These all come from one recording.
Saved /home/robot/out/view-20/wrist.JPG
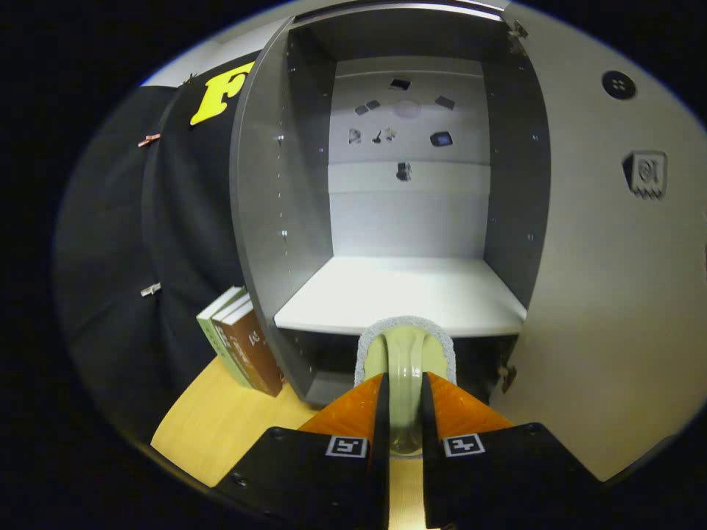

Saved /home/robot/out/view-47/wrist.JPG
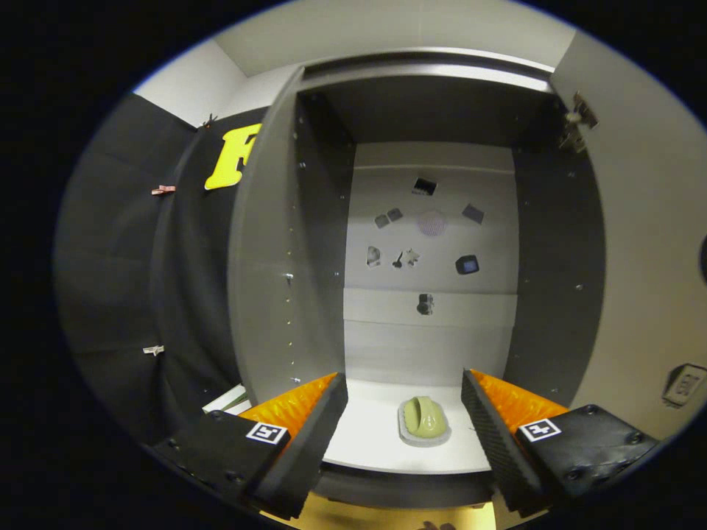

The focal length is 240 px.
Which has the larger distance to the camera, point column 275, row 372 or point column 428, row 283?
point column 428, row 283
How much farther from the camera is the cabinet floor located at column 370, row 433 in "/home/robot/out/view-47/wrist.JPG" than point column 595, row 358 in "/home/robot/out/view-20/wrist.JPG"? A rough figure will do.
0.18m
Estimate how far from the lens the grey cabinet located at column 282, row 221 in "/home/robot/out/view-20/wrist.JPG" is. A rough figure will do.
around 0.34m
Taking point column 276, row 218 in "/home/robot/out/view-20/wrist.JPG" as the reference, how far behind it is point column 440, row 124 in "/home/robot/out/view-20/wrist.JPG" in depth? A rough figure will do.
around 0.08m
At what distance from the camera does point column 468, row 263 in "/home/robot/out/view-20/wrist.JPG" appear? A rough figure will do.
around 0.47m
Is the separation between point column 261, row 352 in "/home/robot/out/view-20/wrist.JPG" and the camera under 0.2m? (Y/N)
N
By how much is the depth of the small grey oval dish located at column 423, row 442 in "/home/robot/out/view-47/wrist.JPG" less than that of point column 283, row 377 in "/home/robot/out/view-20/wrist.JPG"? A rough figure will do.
0.30m
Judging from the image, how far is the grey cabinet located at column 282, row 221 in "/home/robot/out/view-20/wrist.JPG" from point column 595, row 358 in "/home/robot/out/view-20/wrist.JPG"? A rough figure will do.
around 0.41m
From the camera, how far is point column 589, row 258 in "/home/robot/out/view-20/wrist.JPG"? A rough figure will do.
around 0.13m
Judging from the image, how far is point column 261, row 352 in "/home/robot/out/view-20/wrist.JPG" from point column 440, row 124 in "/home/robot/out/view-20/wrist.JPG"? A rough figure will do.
around 0.68m
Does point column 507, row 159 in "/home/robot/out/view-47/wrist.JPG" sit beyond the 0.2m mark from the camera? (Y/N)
Y
